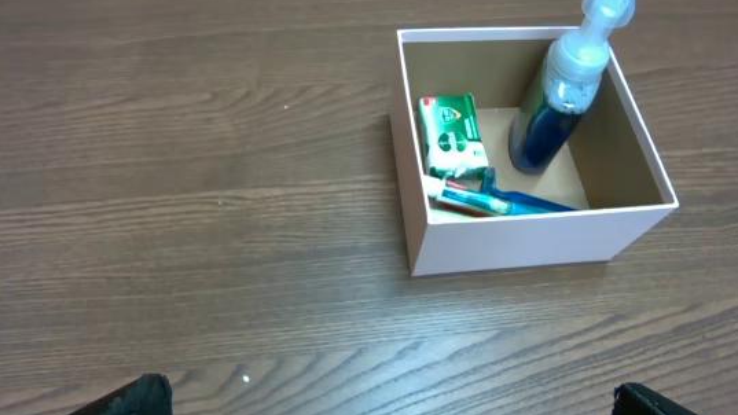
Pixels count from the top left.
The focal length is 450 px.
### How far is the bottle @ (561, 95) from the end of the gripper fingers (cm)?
About 33.2 cm.

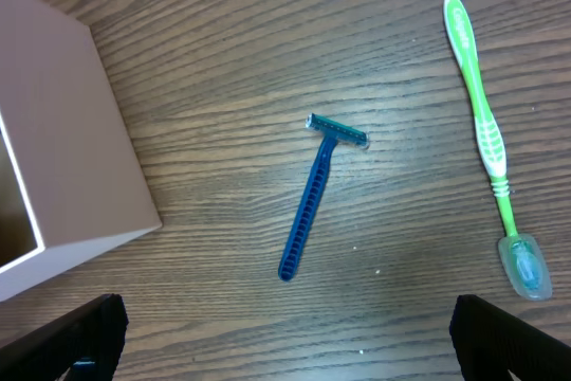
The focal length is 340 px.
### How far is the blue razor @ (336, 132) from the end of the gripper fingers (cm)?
About 15.6 cm.

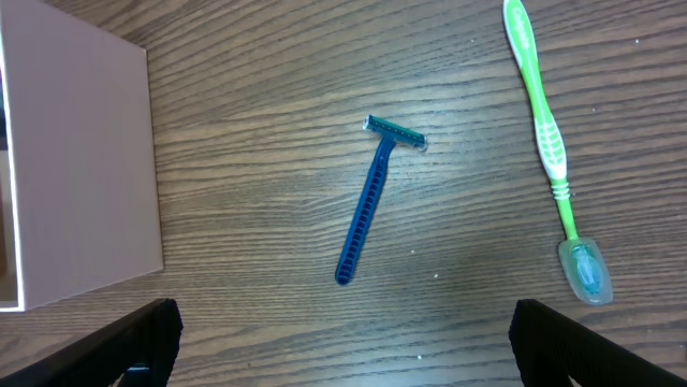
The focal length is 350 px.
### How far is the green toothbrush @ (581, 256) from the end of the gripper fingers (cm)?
About 16.5 cm.

